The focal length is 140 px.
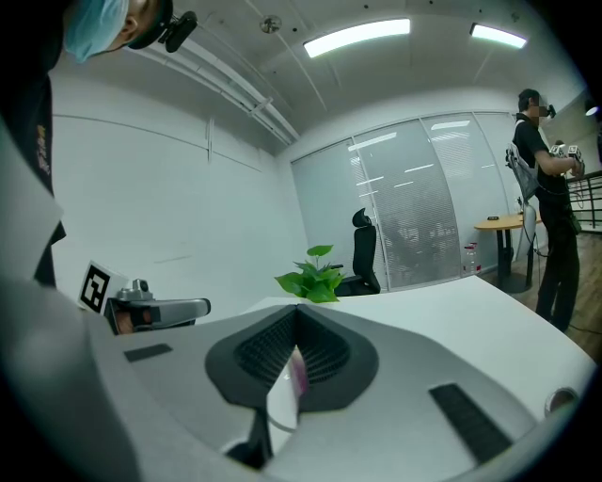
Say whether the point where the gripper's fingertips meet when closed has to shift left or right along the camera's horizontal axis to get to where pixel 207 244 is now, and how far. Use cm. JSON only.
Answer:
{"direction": "left", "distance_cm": 80.6}

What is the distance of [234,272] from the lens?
4.240ft

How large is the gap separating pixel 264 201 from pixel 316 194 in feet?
2.715

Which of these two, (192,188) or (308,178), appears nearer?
(192,188)

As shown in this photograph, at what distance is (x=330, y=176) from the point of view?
2084mm

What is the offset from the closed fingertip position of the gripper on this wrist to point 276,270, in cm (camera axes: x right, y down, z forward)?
(-30.9, 39.6, 171.9)

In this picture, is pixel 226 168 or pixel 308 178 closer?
pixel 226 168

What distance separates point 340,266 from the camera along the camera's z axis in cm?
166.8

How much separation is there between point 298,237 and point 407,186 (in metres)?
1.807

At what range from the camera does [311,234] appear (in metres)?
2.300

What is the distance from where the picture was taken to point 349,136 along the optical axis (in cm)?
186.7

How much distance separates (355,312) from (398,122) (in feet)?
8.368

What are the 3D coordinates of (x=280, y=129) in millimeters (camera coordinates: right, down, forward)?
(-317, -1759, 2005)

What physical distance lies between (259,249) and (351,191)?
1507 mm

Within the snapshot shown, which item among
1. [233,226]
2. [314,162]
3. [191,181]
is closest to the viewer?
[191,181]

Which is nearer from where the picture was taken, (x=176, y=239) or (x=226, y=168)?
(x=176, y=239)

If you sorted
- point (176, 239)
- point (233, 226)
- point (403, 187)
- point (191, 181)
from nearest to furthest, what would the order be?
point (176, 239) → point (191, 181) → point (233, 226) → point (403, 187)

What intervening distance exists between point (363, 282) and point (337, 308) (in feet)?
3.061

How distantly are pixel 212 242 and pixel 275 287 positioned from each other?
0.938m

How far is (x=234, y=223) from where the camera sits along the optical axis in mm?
1431

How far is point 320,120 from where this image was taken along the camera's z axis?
2.048 metres

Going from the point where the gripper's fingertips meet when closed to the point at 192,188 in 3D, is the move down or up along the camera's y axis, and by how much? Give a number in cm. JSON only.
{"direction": "up", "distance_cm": 48.7}

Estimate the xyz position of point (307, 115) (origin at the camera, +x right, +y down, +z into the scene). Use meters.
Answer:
(0.128, -2.216, 2.138)

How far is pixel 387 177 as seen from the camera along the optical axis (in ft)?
5.591

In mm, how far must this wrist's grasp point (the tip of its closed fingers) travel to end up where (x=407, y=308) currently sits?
411

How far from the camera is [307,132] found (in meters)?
2.181

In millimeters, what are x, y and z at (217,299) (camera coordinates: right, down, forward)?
(-706, 543, 1063)
